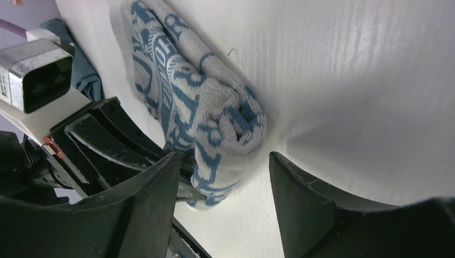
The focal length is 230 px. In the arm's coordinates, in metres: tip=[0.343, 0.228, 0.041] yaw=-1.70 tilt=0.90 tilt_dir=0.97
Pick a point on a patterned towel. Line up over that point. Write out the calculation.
Patterned towel: pixel (201, 102)
Spot straight below the gripper: (239, 147)
Error right in the picture: about -0.035 m
Error up in the picture: about 0.024 m
Picture right, in the arm's axes = (cos(yaw), sin(yaw)) = (cos(-1.70), sin(-1.70)) = (-0.129, -0.992)
Picture up, in the arm's axes = (-sin(yaw), cos(yaw)) = (0.992, -0.129)
Move = error right * picture right + error up * picture up = -0.035 * (-0.129, -0.992) + 0.024 * (0.992, -0.129) = (0.028, 0.032) m
Target = tip + move = (0.343, 0.228) + (0.028, 0.032) = (0.371, 0.260) m
Length of the move = sqrt(0.028^2 + 0.032^2) = 0.043 m
Already lined up (within 0.02 m)? 0.043 >= 0.02, so no
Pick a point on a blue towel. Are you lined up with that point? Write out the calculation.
Blue towel: pixel (86, 81)
Spot straight below the gripper: (239, 147)
Error right in the picture: about -0.440 m
Error up in the picture: about -0.060 m (measured in the arm's xy plane; from this camera angle, the point appears above the landing spot)
Picture right, in the arm's axes = (cos(yaw), sin(yaw)) = (cos(-1.70), sin(-1.70)) = (-0.129, -0.992)
Picture up, in the arm's axes = (-sin(yaw), cos(yaw)) = (0.992, -0.129)
Move = error right * picture right + error up * picture up = -0.440 * (-0.129, -0.992) + (-0.060) * (0.992, -0.129) = (-0.003, 0.444) m
Target = tip + move = (0.343, 0.228) + (-0.003, 0.444) = (0.340, 0.672) m
Length of the move = sqrt((-0.003)^2 + 0.444^2) = 0.444 m
Lined up (within 0.02 m)? 0.444 >= 0.02, so no
